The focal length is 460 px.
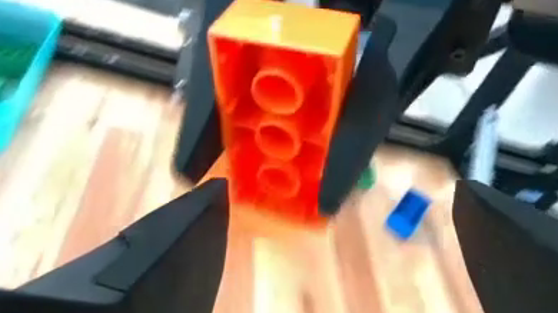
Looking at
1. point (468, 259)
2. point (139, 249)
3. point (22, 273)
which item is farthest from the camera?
point (22, 273)

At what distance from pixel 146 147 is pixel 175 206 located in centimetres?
43.9

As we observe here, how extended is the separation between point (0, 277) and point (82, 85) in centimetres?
25.5

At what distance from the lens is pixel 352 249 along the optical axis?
1.651ft

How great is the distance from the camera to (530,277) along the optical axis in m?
0.078

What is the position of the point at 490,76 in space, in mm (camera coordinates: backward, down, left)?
(-611, -110, -290)

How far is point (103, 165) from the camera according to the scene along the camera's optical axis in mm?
474

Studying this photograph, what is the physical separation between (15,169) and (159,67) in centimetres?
22.5

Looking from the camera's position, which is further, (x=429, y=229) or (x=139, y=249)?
(x=429, y=229)

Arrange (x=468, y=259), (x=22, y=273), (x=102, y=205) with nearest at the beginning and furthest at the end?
(x=468, y=259)
(x=22, y=273)
(x=102, y=205)

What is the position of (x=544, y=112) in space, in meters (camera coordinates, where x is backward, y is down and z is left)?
(-3.229, -0.321, -1.935)

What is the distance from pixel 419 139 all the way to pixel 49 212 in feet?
1.654

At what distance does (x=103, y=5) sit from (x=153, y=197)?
14.72 inches

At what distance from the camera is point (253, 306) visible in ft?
1.363

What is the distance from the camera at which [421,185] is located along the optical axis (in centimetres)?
63.8

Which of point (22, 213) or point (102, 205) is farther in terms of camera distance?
point (102, 205)

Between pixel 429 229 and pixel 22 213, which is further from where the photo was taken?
pixel 429 229

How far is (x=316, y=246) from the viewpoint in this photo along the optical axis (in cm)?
49.0

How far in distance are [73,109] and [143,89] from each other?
3.65 inches

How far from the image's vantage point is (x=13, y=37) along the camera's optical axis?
528mm

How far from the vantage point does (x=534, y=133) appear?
2.890 m

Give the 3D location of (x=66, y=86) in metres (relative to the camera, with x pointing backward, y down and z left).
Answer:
(-0.539, -0.081, 0.241)

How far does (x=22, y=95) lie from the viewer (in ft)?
1.461
